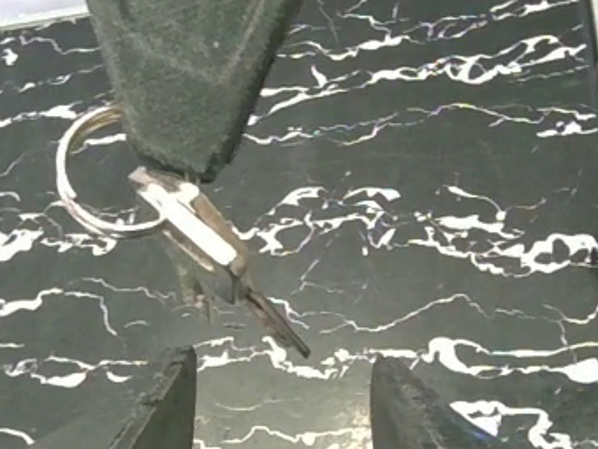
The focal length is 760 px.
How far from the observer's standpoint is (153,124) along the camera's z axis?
0.326 ft

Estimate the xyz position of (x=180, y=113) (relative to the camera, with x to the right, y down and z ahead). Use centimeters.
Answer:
(-1.5, -1.4, 9.9)

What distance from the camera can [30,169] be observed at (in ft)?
1.961

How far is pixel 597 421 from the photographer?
39.2cm

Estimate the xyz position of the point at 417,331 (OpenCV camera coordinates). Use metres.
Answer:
(0.070, 0.063, 0.444)

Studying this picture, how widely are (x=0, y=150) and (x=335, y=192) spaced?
0.944ft

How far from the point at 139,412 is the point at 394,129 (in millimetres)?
446

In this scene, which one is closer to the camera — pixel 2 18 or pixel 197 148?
pixel 197 148

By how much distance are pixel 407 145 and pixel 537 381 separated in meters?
0.187

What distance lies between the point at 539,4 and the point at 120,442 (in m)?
0.545

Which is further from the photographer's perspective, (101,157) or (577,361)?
(101,157)

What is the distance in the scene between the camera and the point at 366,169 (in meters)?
0.519

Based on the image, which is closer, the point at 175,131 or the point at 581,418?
the point at 175,131

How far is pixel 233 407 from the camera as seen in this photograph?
1.462 feet

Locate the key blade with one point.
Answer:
(277, 321)

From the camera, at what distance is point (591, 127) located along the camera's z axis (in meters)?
0.495

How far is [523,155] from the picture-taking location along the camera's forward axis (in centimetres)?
49.5

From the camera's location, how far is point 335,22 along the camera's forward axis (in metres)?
0.607

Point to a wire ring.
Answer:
(94, 175)
